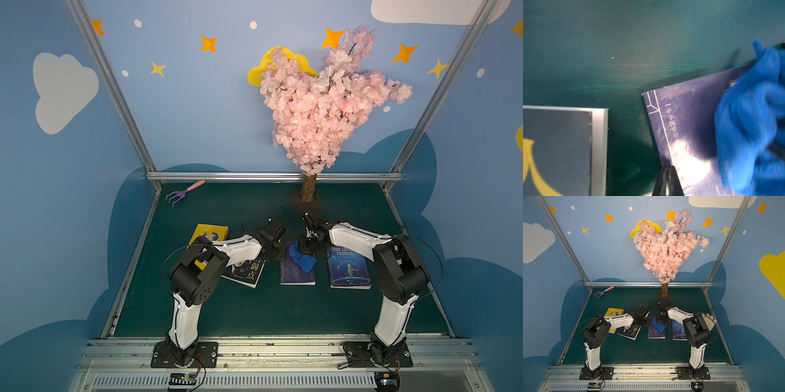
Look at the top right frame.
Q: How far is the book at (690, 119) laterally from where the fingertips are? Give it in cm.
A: 2cm right
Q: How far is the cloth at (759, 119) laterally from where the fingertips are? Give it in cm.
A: 6cm right
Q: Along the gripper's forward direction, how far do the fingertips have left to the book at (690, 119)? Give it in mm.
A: 18mm
